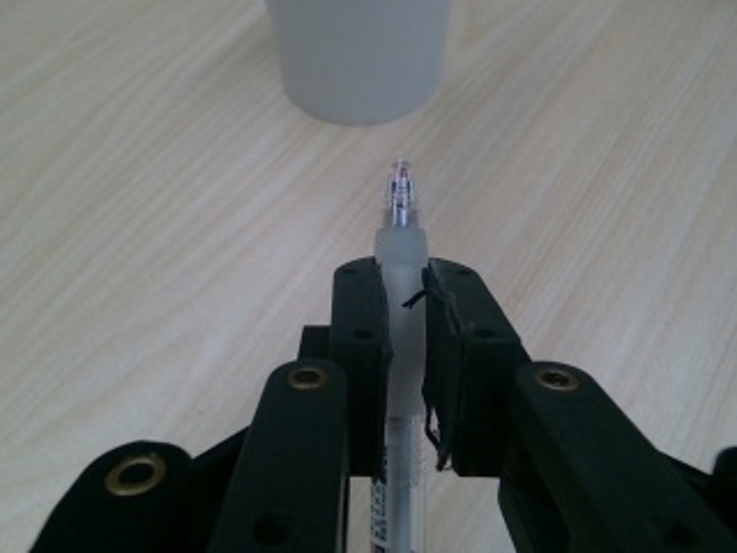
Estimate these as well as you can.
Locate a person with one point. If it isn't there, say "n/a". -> n/a
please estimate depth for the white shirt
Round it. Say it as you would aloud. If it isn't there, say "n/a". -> n/a
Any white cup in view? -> Yep
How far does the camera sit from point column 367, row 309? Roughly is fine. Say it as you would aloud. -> Eighty-eight millimetres
